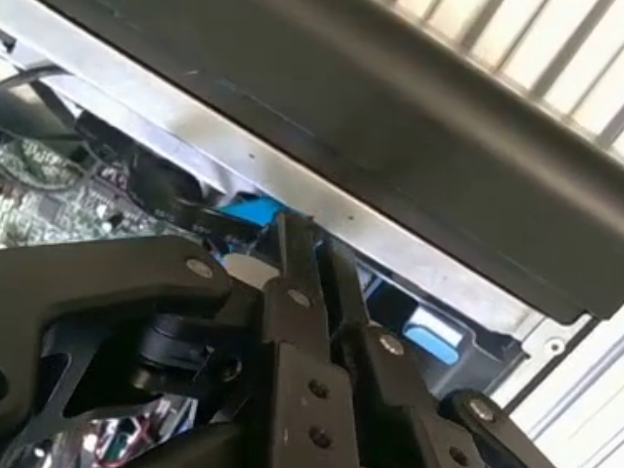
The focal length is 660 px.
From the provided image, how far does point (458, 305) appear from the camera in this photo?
0.546 feet

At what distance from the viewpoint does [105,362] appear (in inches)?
4.02

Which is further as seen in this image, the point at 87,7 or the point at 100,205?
the point at 100,205

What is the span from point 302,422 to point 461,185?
0.285ft

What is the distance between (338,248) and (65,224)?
226 millimetres

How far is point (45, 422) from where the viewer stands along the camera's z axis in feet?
0.293

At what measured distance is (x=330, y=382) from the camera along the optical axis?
0.097m

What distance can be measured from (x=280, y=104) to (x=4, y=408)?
102 millimetres

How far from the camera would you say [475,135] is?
0.153 metres

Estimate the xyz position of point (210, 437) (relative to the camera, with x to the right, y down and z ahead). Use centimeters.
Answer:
(-1.3, 2.7, 8.5)

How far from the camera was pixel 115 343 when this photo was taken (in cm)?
10.2

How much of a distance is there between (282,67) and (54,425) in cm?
9.3

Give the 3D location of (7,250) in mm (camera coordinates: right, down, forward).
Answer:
(-42, 2, 89)

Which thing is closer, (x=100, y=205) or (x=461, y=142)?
(x=461, y=142)

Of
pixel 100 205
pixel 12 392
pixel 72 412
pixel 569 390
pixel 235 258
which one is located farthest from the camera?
pixel 569 390

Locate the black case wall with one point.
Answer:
(420, 105)

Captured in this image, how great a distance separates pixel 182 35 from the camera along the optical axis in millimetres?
151

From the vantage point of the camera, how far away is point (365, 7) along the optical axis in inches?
5.95
